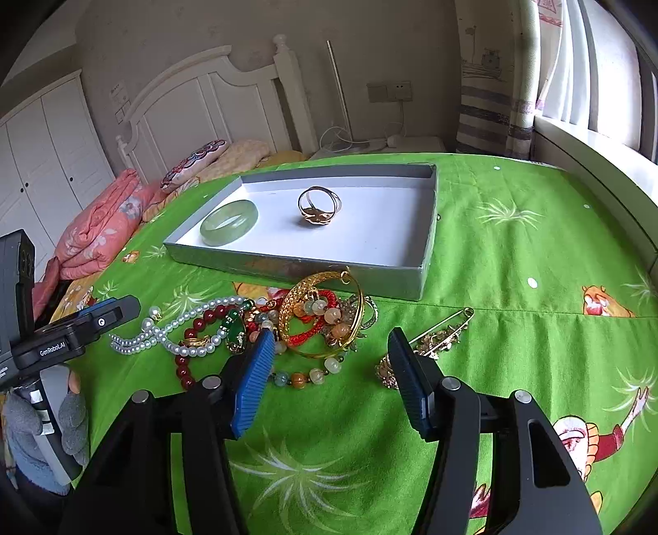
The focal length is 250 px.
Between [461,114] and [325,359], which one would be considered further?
[461,114]

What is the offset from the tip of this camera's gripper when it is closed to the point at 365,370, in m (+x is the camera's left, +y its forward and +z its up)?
(-0.019, 0.010, -0.021)

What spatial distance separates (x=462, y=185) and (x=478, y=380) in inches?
9.43

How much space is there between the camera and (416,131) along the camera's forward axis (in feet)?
2.904

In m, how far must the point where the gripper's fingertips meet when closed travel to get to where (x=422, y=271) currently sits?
0.067

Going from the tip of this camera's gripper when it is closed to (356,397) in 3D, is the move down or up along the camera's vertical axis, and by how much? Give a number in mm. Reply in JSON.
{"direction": "down", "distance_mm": 33}

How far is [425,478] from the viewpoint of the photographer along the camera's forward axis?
85 mm

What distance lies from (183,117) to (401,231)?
4.727 feet

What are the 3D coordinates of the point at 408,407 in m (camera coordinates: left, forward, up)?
(-0.028, 0.080, -0.049)

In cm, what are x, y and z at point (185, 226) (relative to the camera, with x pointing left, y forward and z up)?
(19.1, 28.9, 6.0)

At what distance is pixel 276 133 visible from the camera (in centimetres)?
102.0

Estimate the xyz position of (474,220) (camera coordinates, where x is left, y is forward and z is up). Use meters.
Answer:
(-0.140, 0.215, 0.050)

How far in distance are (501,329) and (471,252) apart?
0.246 ft

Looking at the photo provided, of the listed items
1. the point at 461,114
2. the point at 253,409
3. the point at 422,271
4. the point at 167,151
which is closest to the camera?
the point at 253,409

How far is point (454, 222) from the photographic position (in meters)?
0.218

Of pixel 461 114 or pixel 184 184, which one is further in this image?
pixel 184 184

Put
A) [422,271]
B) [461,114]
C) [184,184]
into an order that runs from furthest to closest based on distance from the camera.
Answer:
[184,184] > [461,114] > [422,271]

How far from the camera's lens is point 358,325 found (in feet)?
0.465

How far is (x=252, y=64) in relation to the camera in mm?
808

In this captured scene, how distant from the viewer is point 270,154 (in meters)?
1.084

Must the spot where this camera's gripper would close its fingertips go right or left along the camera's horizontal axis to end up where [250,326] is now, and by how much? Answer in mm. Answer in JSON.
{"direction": "left", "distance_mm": 56}

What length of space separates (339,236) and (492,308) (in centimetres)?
14.7

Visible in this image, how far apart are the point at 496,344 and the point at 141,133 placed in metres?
1.952

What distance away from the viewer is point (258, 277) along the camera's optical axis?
0.220 metres

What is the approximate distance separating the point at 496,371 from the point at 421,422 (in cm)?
8.1

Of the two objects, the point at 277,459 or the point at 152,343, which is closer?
the point at 277,459

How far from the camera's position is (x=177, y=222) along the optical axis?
0.379 m
